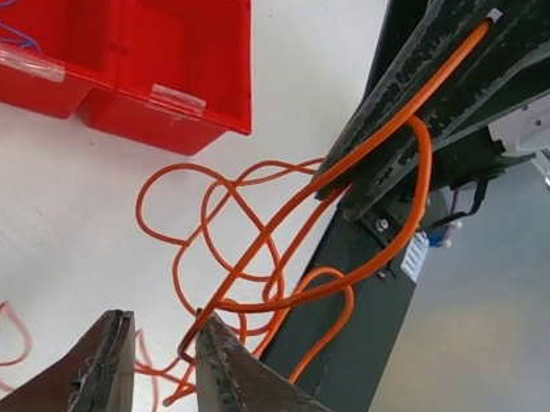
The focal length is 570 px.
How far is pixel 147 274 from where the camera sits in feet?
1.483

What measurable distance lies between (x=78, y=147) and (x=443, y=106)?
376mm

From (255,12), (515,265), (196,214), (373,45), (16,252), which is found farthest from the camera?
(515,265)

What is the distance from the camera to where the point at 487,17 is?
11.4 cm

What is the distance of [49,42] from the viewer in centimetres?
44.9

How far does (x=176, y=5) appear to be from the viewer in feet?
1.777

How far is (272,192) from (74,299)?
23.6cm

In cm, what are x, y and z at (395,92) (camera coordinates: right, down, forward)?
(2.3, -2.3, 12.3)

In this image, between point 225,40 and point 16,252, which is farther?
point 225,40

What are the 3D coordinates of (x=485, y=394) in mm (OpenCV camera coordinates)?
(242, 222, 703)

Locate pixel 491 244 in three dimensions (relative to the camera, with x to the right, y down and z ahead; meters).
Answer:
(0.277, 0.053, 0.804)

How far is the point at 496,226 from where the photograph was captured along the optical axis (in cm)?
82.3

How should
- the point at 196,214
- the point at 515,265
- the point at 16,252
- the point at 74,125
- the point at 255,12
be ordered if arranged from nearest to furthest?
the point at 16,252 < the point at 74,125 < the point at 196,214 < the point at 255,12 < the point at 515,265

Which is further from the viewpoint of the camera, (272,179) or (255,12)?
(255,12)

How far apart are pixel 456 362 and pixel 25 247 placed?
506 mm

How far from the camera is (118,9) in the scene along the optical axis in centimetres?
41.4

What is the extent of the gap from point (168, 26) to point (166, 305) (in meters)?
0.265

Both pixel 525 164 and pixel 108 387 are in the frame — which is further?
pixel 525 164

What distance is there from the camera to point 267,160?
578 millimetres

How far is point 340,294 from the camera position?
59.3cm

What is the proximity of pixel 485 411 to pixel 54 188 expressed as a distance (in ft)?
1.818

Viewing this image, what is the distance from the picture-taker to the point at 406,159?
0.412 feet
